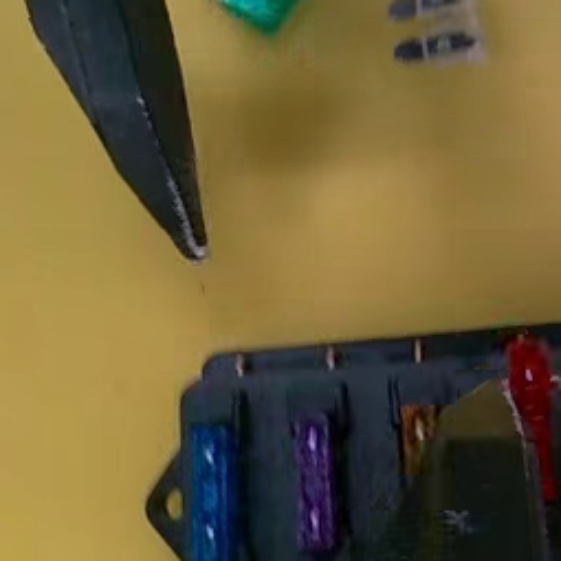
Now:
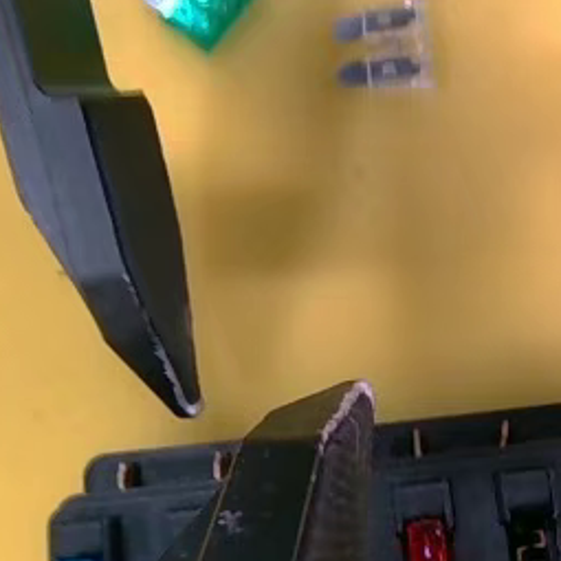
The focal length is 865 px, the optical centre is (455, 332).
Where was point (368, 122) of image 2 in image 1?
[425, 91]
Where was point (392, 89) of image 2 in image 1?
[448, 62]
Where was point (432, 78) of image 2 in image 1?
[486, 50]
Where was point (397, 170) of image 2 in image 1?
[455, 134]
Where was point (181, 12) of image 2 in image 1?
out of view
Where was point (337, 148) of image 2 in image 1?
[397, 117]
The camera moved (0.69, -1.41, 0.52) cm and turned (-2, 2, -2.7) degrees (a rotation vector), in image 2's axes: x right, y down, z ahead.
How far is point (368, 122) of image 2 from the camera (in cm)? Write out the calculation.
Match in image 1: (425, 91)
Lens distortion: small
Corrected for the turn = (425, 91) rotated by (2, -2, 2.7) degrees = (407, 56)
Shift in y = 56 - 122 = -66 px
Pixels from centre = 56 - 332 = -276 px
Depth = (focal length × move down - pixels from centre × move ahead) / shift = (865 × (-1.41) - (-276) × 0.52) / (-66) = (-1219.65 - (-143.52)) / (-66) = -1076.13 / (-66) = 16.3 cm
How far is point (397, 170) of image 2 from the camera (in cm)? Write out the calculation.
Match in image 1: (455, 134)
Lens distortion: small
Corrected for the turn = (455, 134) rotated by (2, -2, 2.7) degrees = (435, 101)
Shift in y = 101 - 170 = -69 px
Pixels from centre = 101 - 332 = -231 px
Depth = (focal length × move down - pixels from centre × move ahead) / shift = (865 × (-1.41) - (-231) × 0.52) / (-69) = (-1219.65 - (-120.12)) / (-69) = -1099.53 / (-69) = 15.9 cm
